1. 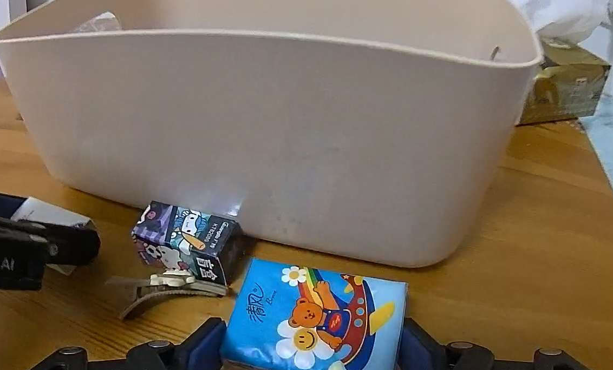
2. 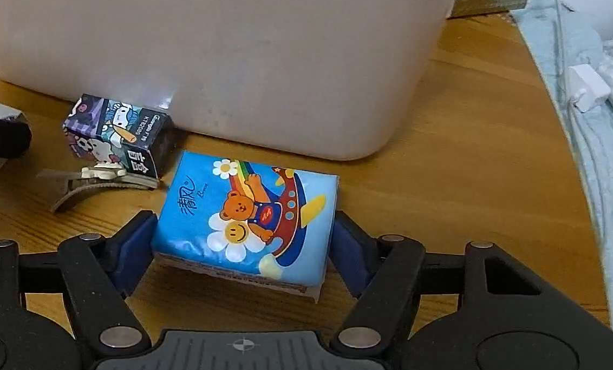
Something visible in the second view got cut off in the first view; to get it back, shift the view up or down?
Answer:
Down.
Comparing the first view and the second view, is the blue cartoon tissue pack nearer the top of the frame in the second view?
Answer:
Yes.
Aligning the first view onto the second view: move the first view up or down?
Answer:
Up.
